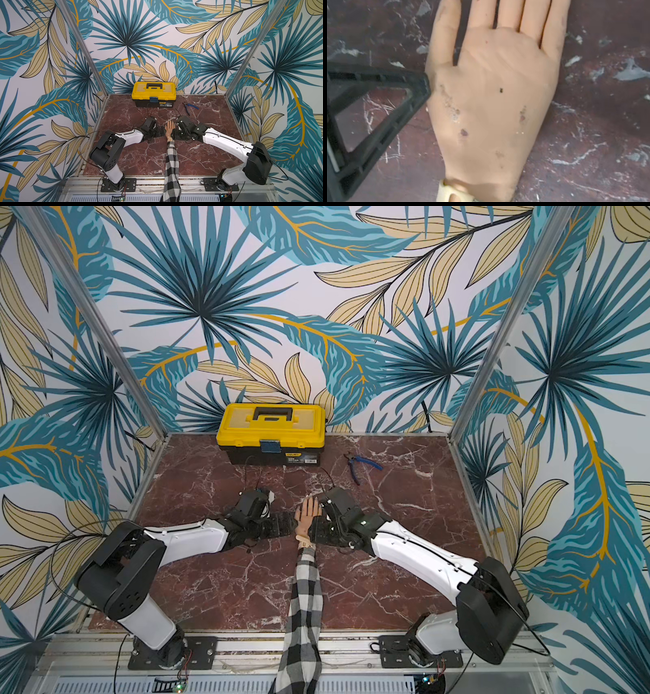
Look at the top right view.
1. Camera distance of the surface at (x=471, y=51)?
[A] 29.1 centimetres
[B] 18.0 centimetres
[B]
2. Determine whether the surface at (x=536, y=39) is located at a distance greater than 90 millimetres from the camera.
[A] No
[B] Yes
[B]
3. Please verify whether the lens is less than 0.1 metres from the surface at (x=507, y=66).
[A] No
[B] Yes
[A]
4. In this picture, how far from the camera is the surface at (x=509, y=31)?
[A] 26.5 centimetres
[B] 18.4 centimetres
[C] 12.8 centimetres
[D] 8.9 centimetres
[B]
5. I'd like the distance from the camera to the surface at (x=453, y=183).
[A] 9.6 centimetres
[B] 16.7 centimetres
[B]
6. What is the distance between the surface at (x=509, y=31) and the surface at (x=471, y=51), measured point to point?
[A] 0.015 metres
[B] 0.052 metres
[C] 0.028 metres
[C]
